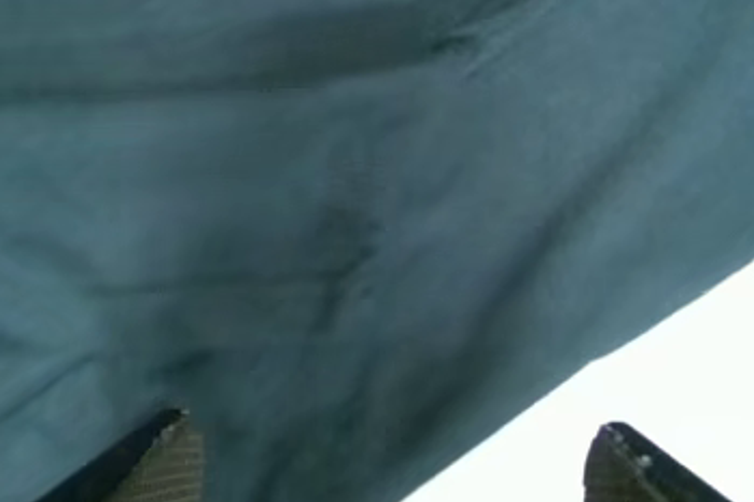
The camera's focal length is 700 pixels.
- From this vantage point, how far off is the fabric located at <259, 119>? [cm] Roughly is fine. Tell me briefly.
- Roughly 20 centimetres.
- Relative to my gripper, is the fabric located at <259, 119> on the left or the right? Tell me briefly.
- Going by the photo, left.
